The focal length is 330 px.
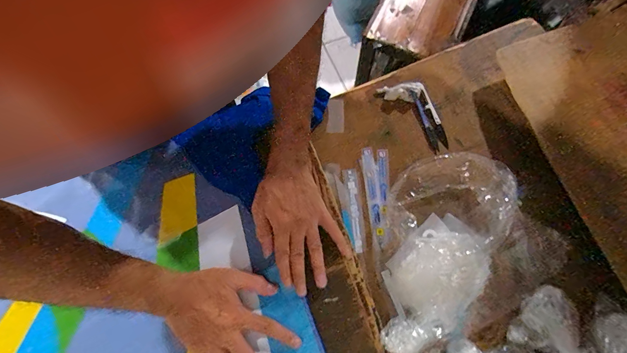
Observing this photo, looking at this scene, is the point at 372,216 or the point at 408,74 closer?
the point at 372,216

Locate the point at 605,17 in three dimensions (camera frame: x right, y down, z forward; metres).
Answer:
(0.610, -0.332, 0.687)

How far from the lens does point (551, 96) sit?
0.49 meters

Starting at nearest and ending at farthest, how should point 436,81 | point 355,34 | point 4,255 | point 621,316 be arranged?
point 4,255 → point 621,316 → point 436,81 → point 355,34

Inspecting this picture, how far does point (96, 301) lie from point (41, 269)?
0.07 m

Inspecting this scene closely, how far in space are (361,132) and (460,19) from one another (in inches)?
23.63

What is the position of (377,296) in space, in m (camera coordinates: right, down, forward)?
(0.094, 0.175, 0.483)

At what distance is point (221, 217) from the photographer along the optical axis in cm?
48.6

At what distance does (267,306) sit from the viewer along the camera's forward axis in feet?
1.46

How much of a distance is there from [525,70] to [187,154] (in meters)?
0.54

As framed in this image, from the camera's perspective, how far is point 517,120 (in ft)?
1.66

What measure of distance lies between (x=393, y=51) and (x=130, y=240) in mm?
736

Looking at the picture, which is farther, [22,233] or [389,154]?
[389,154]

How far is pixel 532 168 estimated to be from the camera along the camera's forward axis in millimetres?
483

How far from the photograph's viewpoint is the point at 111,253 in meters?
0.37

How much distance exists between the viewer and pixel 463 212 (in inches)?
19.78

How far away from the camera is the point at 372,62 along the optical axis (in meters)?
0.91

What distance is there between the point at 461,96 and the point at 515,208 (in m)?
0.21

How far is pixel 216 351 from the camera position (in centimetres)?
41.5

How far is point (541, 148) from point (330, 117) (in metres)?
0.32

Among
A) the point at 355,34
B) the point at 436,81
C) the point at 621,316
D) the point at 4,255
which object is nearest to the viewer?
the point at 4,255

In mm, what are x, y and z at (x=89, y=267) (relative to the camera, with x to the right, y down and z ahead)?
(-234, 95, 347)
